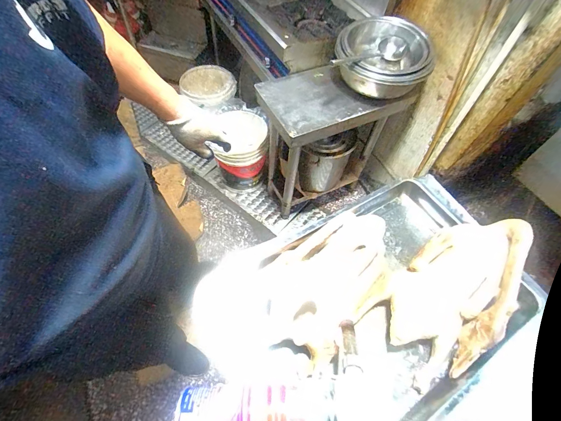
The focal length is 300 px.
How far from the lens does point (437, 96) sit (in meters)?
1.197

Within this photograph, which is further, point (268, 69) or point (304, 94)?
point (268, 69)

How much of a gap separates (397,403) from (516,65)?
107.7 cm

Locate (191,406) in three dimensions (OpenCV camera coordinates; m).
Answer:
(-0.104, 0.228, 0.344)

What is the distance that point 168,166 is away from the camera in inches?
65.17

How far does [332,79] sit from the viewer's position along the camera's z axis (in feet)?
3.861

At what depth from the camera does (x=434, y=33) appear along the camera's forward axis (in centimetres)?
112.3

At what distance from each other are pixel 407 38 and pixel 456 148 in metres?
0.478

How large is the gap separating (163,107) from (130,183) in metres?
0.250

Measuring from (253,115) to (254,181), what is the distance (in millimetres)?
351

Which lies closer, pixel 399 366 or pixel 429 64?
pixel 399 366

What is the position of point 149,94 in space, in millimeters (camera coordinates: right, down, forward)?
(-222, -197, 501)

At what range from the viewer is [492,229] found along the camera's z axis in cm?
62.9

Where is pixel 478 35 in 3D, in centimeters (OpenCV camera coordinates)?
(66.1, -58.4, 98.5)

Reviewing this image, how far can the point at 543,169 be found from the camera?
134.9 cm

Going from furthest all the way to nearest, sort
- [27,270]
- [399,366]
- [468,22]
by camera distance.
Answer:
1. [468,22]
2. [399,366]
3. [27,270]

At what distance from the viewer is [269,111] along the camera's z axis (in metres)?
1.088

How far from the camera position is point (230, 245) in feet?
4.907

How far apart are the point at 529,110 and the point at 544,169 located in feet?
0.914

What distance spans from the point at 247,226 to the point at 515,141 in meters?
1.331

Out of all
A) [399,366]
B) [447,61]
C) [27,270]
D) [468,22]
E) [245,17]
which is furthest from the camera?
[245,17]

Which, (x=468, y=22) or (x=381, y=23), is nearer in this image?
(x=468, y=22)

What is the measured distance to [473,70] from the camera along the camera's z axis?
105.3 cm
